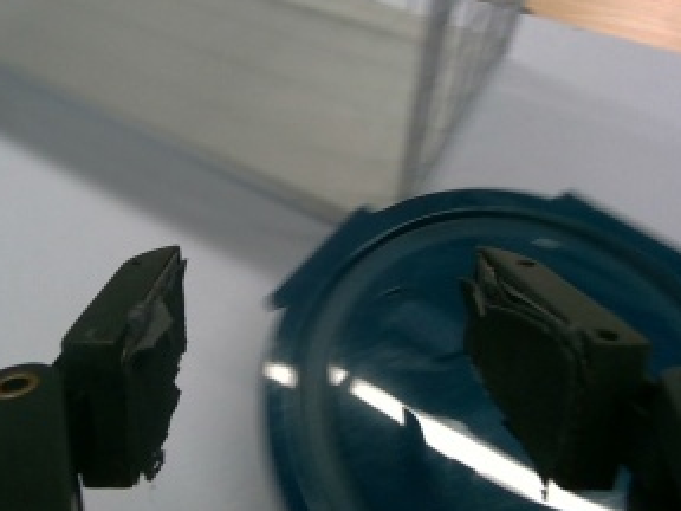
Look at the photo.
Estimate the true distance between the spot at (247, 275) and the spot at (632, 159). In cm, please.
20.9

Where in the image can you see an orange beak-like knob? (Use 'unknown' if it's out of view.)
unknown

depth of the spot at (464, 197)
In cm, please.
18.8

